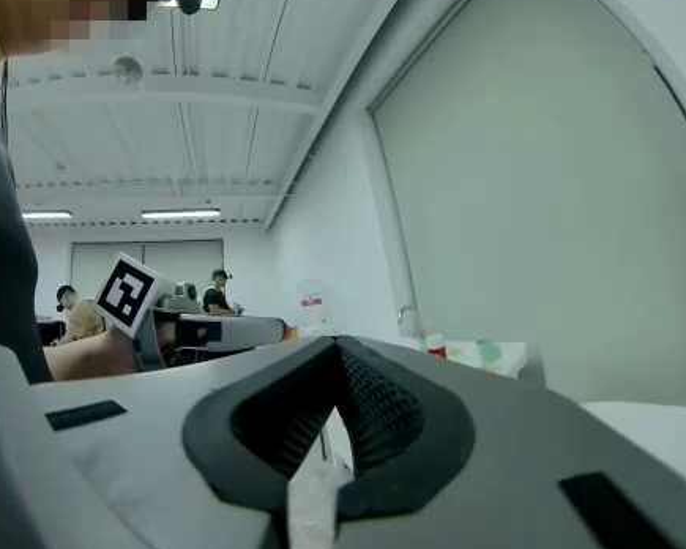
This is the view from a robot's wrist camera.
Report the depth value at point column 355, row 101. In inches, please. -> Approximately 63.0 in
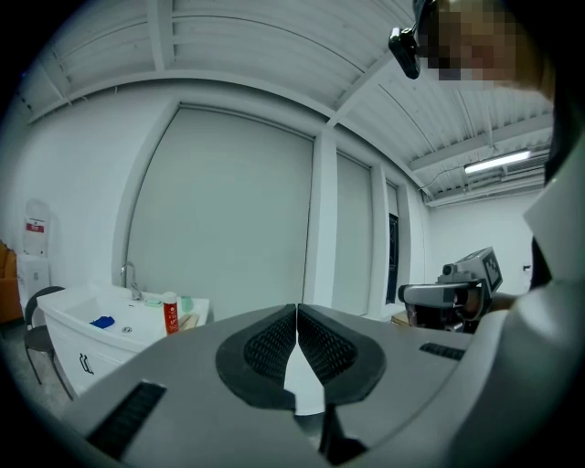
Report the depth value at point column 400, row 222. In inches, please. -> Approximately 85.5 in
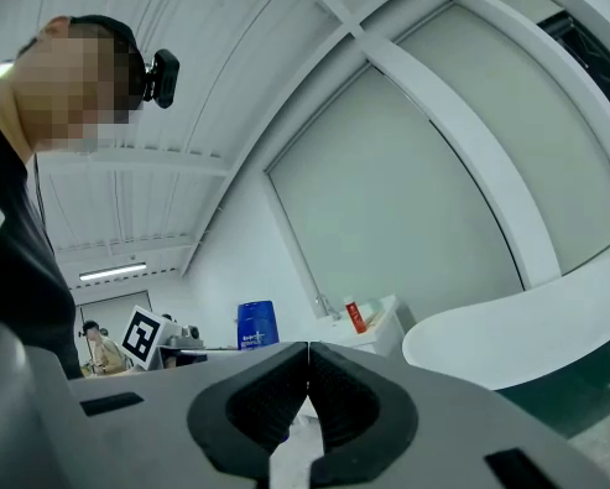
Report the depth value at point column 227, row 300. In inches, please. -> Approximately 117.1 in
